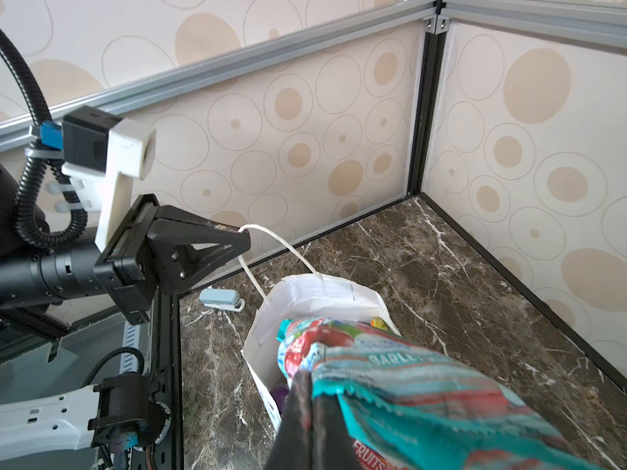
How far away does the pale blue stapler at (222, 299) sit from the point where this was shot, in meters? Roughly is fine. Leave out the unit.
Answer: 0.60
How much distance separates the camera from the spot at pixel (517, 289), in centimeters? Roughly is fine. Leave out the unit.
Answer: 56
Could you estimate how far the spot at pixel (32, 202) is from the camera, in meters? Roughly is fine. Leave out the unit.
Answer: 0.19
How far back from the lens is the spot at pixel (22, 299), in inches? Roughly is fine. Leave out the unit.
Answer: 8
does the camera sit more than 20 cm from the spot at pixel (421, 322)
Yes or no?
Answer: Yes.
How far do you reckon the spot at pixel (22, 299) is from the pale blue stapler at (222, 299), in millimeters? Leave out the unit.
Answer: 396
